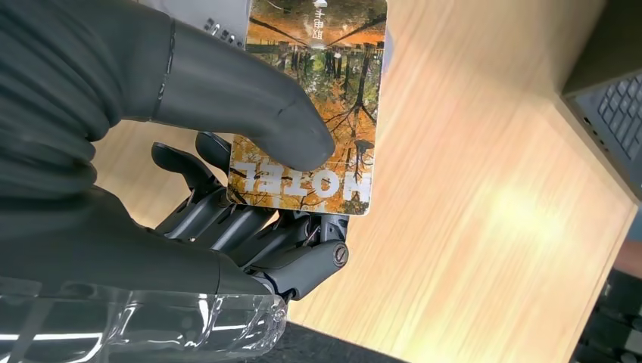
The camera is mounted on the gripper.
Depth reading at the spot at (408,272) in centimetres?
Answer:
Around 26.0 centimeters
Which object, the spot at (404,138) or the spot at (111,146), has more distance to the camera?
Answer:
The spot at (404,138)
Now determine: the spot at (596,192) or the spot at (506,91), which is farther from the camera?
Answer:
The spot at (596,192)
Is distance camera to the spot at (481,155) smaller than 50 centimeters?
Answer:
Yes
